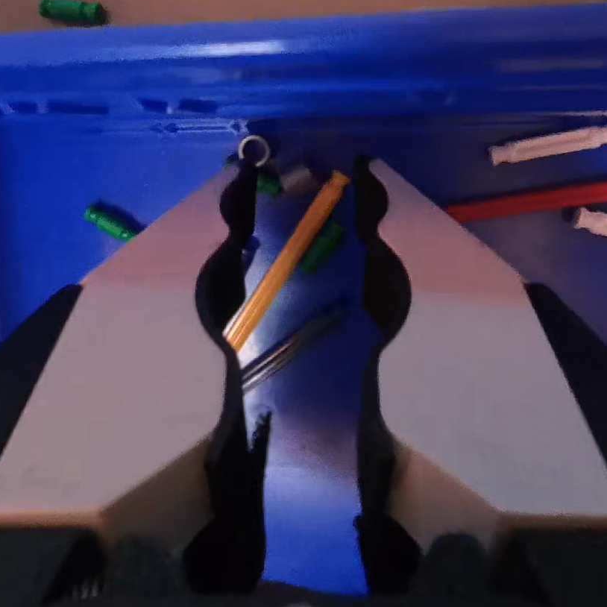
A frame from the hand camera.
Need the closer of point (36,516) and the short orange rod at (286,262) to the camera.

The nearer one is point (36,516).

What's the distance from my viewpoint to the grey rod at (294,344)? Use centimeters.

18.3 cm, roughly.

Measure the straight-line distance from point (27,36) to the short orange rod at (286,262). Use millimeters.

My estimate is 108 mm.

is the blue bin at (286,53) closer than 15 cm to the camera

Yes

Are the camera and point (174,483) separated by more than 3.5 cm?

Yes

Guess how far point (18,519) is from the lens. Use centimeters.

Looks like 6.6 cm.

